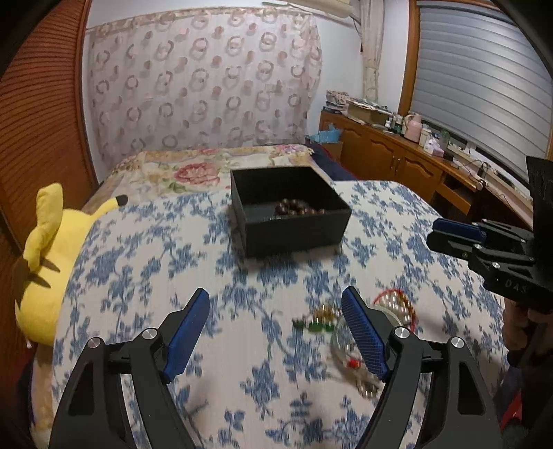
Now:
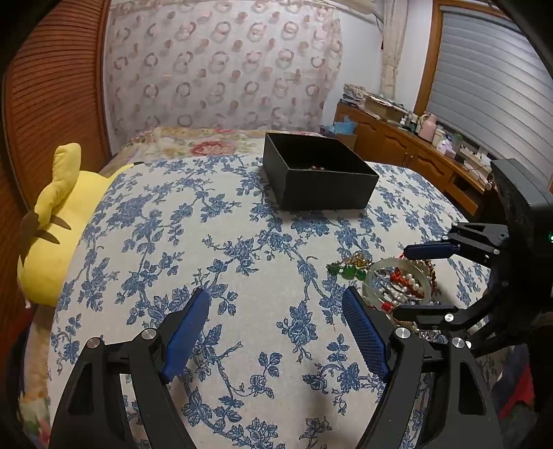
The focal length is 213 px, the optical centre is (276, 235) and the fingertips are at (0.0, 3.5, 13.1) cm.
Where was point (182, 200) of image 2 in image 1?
[151, 254]
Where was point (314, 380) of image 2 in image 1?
[276, 435]
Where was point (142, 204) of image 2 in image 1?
[115, 259]
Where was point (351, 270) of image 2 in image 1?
[318, 325]
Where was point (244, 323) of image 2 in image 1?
[210, 384]
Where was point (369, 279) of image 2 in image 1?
[337, 333]
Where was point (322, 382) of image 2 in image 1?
[284, 436]
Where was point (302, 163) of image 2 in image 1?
[269, 202]
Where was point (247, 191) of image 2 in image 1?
[214, 238]
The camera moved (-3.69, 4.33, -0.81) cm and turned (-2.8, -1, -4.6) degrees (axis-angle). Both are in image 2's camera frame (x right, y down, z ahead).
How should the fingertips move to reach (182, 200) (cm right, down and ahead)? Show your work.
Same point in image 1: (151, 254)
Lens distortion: too large to triangulate
Depth by eye ≈ 24.8 cm
Right of the camera ≈ -11.8 cm
Down from the camera ≈ -4.3 cm
Offset = (right, down, depth) − fingertips = (-11.8, -4.3, 24.8) − (0.0, 3.5, 13.1) = (-11.8, -7.8, 11.7) cm
Between the fingers? no
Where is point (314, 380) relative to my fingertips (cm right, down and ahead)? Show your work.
Same point in image 1: (276, 435)
Lens distortion: too large to triangulate
Depth by eye ≈ 12.4 cm
Right of the camera ≈ 2.7 cm
Down from the camera ≈ 10.4 cm
Offset = (right, down, depth) − fingertips = (2.7, 10.4, 12.4) − (0.0, 3.5, 13.1) = (2.7, 6.9, -0.7) cm
Between the fingers? no
